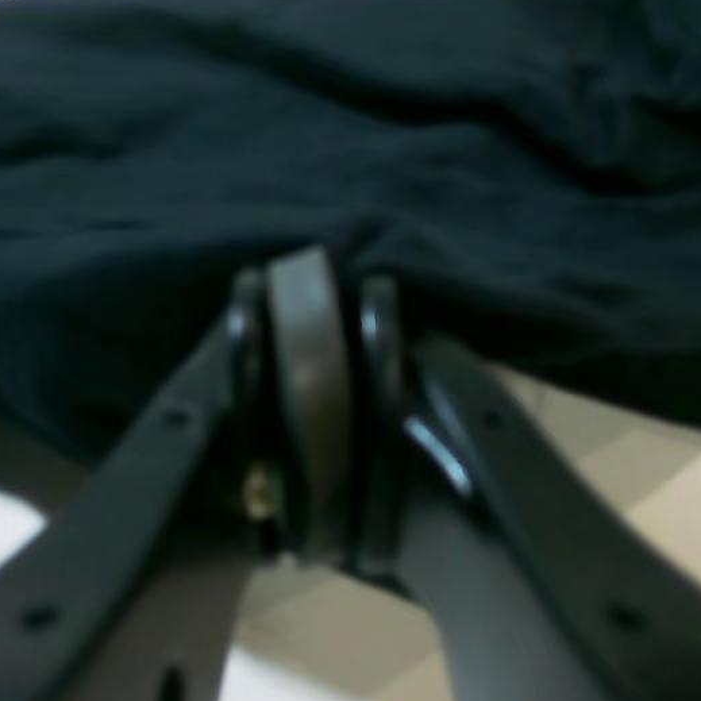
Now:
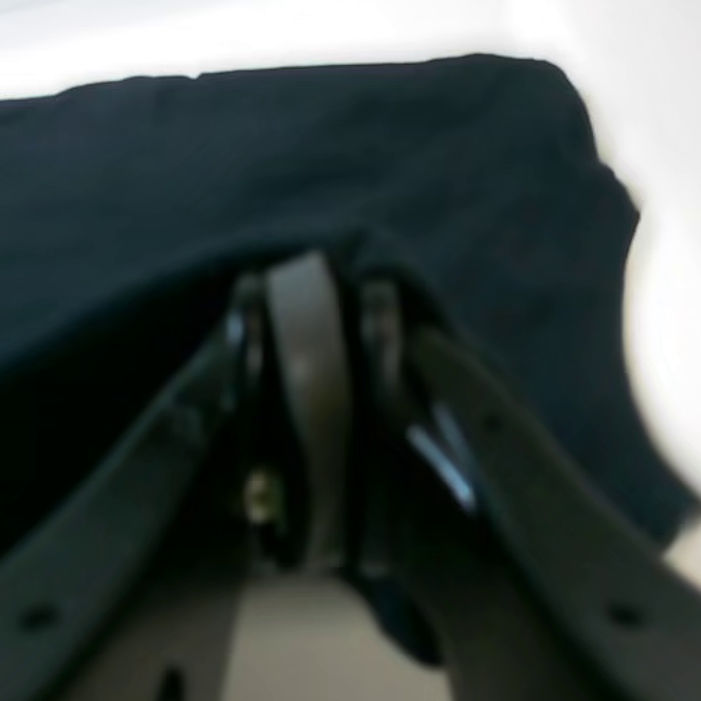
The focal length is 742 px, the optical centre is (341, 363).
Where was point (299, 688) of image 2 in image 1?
hidden
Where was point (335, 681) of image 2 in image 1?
hidden
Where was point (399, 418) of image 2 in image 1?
on the gripper
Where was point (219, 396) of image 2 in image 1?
on the gripper
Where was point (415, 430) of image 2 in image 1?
on the gripper
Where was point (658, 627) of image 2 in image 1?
on the gripper
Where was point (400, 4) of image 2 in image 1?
out of view
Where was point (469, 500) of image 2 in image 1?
on the gripper
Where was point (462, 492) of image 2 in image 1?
on the gripper
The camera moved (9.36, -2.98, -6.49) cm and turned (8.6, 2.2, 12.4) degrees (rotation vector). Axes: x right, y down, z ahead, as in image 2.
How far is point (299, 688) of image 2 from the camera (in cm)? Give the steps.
In image 1: hidden, so can't triangulate
Depth by eye ≈ 24.1 cm
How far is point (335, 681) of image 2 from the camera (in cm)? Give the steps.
In image 1: hidden, so can't triangulate
Depth by eye ≈ 24.0 cm
